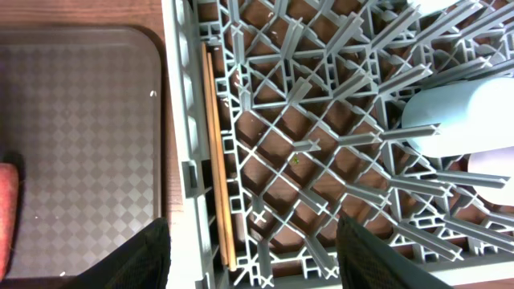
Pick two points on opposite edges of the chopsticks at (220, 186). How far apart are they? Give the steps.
Physical span ≈ 24.1 cm
Opposite edges: (207, 52), (229, 270)
Span in the image = √((229 - 207)² + (270 - 52)²) = 219 px
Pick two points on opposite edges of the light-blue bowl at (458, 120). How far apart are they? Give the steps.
Physical span ≈ 6.6 cm
Opposite edges: (455, 84), (464, 153)
Span in the image = √((464 - 455)² + (153 - 84)²) = 70 px
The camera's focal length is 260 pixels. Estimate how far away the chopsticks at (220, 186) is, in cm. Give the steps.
Depth = focal length · physical span / span in the image = 260 · 24.1 / 219 = 28.6 cm
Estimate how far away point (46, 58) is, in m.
0.31
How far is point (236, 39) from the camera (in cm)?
29.0
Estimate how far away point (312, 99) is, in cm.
29.5
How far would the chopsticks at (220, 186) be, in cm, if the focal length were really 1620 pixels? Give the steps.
Depth = focal length · physical span / span in the image = 1620 · 24.1 / 219 = 178.3 cm
